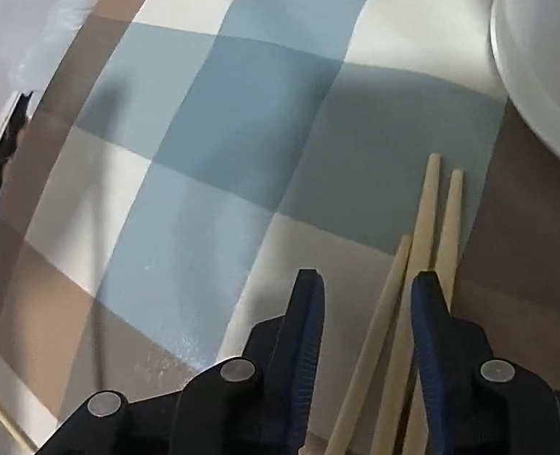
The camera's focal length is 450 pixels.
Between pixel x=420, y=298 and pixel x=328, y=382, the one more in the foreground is pixel x=420, y=298.
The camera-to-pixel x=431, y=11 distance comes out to 14.1 centimetres.
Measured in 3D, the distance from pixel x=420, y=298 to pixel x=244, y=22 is 13.4 centimetres.
